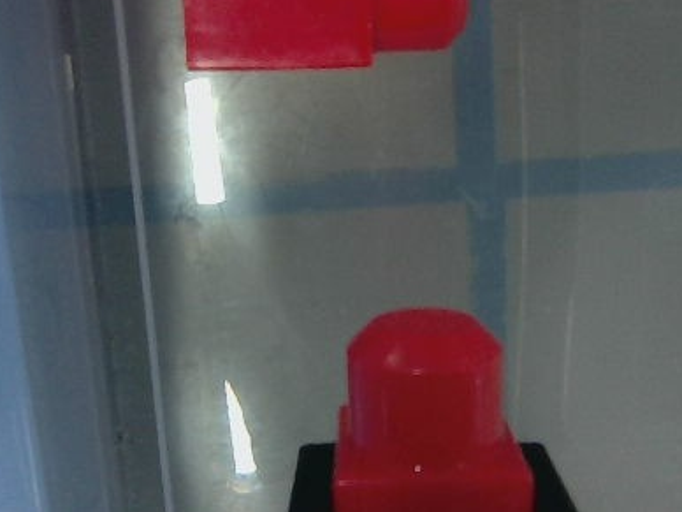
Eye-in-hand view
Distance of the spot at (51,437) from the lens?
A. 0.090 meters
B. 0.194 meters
B
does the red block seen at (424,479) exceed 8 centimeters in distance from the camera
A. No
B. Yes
B
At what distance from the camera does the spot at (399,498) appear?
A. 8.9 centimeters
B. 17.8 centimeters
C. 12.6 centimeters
C
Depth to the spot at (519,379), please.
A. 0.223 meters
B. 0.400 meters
A
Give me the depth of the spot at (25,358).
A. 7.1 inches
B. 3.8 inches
A
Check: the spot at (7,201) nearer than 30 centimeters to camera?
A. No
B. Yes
B
